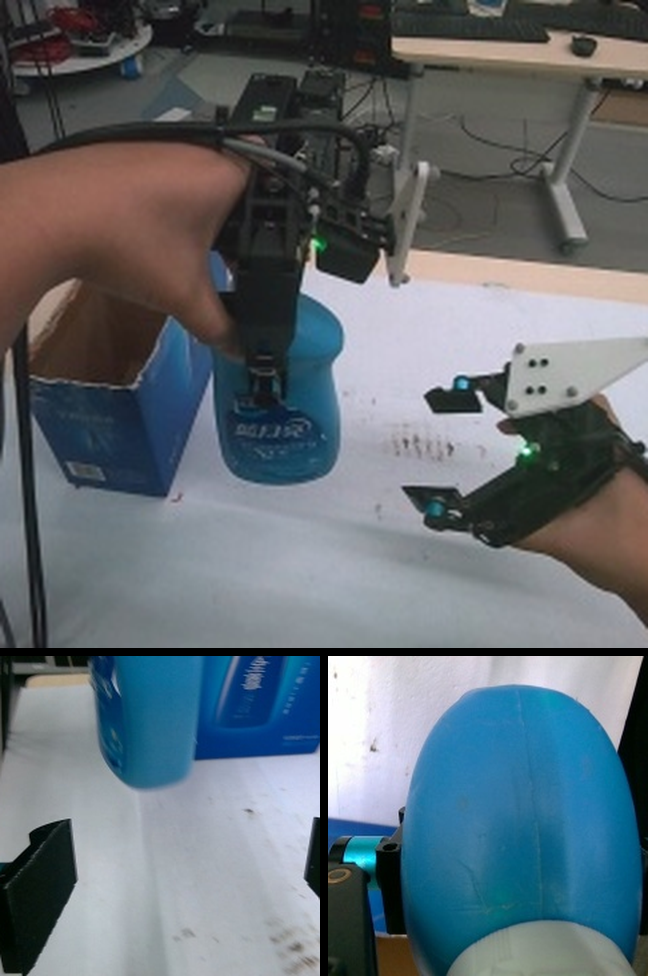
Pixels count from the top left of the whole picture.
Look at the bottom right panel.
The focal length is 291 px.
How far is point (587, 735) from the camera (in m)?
0.074
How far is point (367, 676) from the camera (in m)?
0.281
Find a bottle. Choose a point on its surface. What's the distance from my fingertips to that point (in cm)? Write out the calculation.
Where the fingertips would meet: at (507, 835), depth ≈ 11.4 cm
Bottle: at (520, 829), depth ≈ 6.4 cm
Forward = object depth - fingertip depth = 6.4 - 11.4 = -5.0 cm
Right of the fingertips ≈ -0.1 cm
Down from the fingertips ≈ -0.4 cm
Total distance = √(forward² + right² + down²) = √((-5.0)² + (-0.1)² + (-0.4)²) = 5.0 cm
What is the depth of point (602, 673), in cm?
28.3
